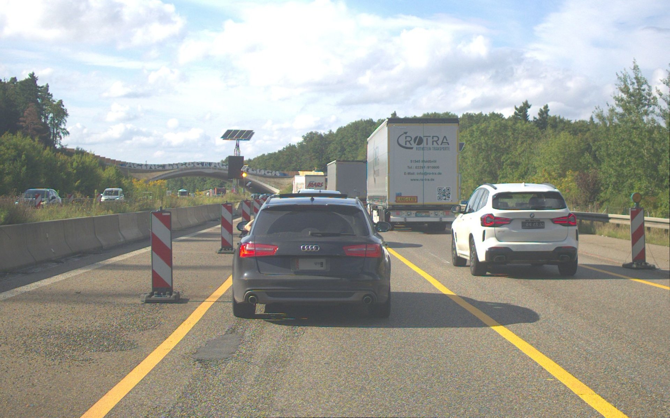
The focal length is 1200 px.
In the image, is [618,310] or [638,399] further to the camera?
[618,310]

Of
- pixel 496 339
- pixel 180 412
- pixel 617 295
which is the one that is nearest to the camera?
pixel 180 412

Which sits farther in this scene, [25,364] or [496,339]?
[496,339]

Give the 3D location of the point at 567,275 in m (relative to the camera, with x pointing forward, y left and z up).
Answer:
(21.74, -4.27, -1.27)

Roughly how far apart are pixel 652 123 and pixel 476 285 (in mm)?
62751

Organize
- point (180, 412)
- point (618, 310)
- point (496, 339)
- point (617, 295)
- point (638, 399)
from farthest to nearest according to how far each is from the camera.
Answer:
point (617, 295), point (618, 310), point (496, 339), point (638, 399), point (180, 412)

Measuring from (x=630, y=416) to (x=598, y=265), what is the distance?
17.0m

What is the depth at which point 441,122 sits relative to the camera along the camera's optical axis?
137 ft

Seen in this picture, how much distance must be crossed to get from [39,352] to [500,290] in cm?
927

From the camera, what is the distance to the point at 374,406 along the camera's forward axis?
856 cm

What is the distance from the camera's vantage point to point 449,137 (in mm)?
42103

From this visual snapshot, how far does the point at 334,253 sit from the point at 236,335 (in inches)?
55.1

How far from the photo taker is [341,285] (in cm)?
1297

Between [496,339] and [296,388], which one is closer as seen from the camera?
[296,388]

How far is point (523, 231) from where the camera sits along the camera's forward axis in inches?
802

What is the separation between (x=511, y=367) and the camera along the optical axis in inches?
409

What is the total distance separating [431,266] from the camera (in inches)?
963

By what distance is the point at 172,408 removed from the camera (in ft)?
27.2

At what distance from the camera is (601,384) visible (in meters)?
9.52

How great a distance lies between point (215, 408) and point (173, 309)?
23.5ft

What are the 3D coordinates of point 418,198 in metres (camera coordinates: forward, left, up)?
(42.10, -3.03, 0.24)

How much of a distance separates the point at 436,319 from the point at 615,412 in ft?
19.5

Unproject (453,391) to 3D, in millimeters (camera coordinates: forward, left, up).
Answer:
(9162, -924, -1426)
